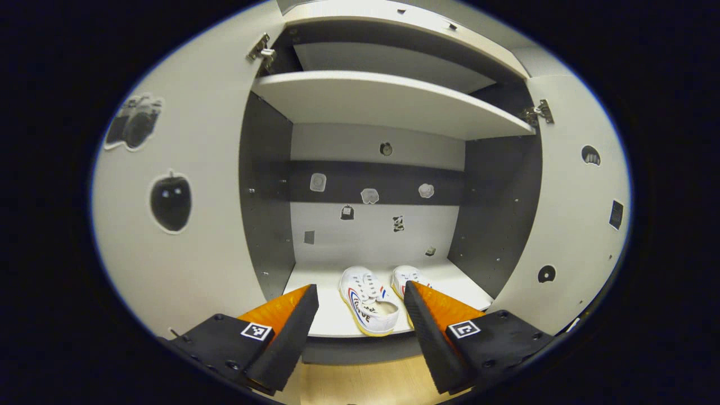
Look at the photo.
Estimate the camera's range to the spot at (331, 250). The depth is 502 mm.
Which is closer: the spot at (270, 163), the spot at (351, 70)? The spot at (270, 163).
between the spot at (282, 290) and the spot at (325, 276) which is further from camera The spot at (325, 276) is deeper.
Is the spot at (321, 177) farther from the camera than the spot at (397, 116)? yep
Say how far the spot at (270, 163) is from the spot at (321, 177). About 170 mm.
